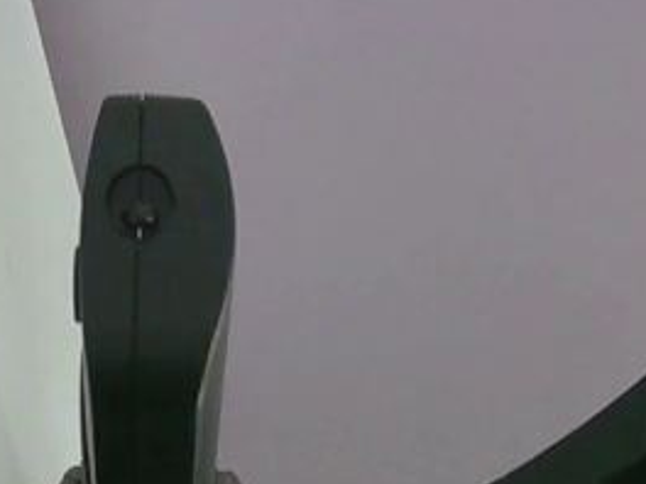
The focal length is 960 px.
> Need the closer of pixel column 42, row 1 and pixel column 187, row 267 to the camera. Answer in a sentence.
Of pixel column 42, row 1 and pixel column 187, row 267, nearest the camera position is pixel column 187, row 267.
> Quick one: depth of pixel column 89, row 89? Give it in cm. Answer in a sentence.
The picture puts pixel column 89, row 89 at a depth of 75.2 centimetres.
> What's the range from the camera to pixel column 1, row 72? Give it in cm. Answer in a sentence.
From the look of it, pixel column 1, row 72 is 59.5 centimetres from the camera.
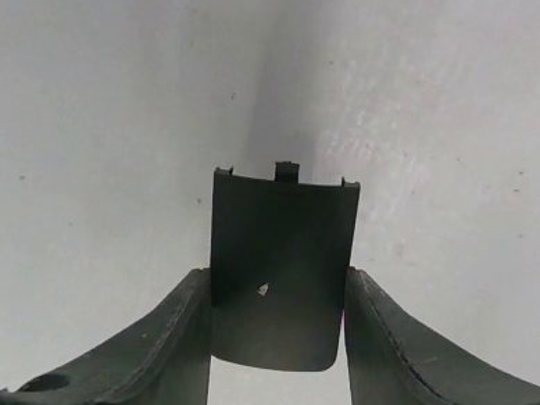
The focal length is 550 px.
> Need the closer of pixel column 382, row 348 and pixel column 152, row 251 to the camera. Answer in a sentence.
Of pixel column 382, row 348 and pixel column 152, row 251, nearest the camera position is pixel column 382, row 348.
> Quick one: depth of pixel column 460, row 70? Give it in cm. Answer in a sentence.
The picture puts pixel column 460, row 70 at a depth of 16.7 centimetres.
> What's the range from the camera to pixel column 496, row 175? Give it in cm. Answer in a sentence.
From the look of it, pixel column 496, row 175 is 17.8 centimetres from the camera.
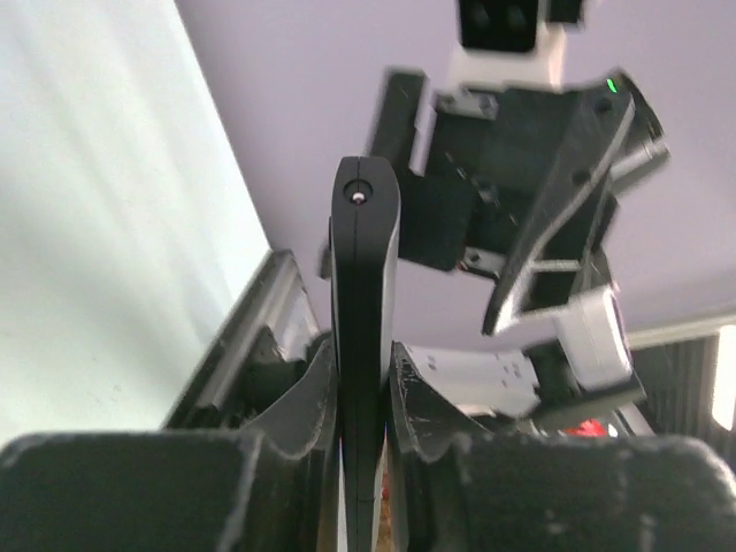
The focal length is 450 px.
> Need the closer of pixel column 79, row 168 and pixel column 653, row 227 to the camera. Answer in a sentence.
Of pixel column 79, row 168 and pixel column 653, row 227, nearest the camera position is pixel column 79, row 168.
> Quick one: depth of pixel column 651, row 508? Give it in cm. Answer in a sentence.
The picture puts pixel column 651, row 508 at a depth of 3.1 centimetres.
> What's the range from the camera to pixel column 183, row 336? Give it in cm. Answer in a sentence.
From the look of it, pixel column 183, row 336 is 42.8 centimetres from the camera.
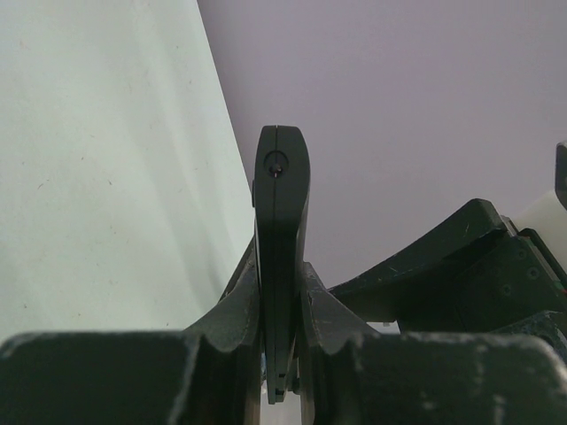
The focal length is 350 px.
> Need the closer of pixel column 506, row 64 and pixel column 412, row 366 to the camera. Answer in a sentence.
Of pixel column 506, row 64 and pixel column 412, row 366, nearest the camera position is pixel column 412, row 366.
> Quick one: depth of pixel column 91, row 107? Give it in cm. Answer in a sentence.
The picture puts pixel column 91, row 107 at a depth of 30.1 centimetres.
> What's the range from the camera to pixel column 205, row 158? Give it in cm. Answer in a sentence.
From the look of it, pixel column 205, row 158 is 51.8 centimetres from the camera.
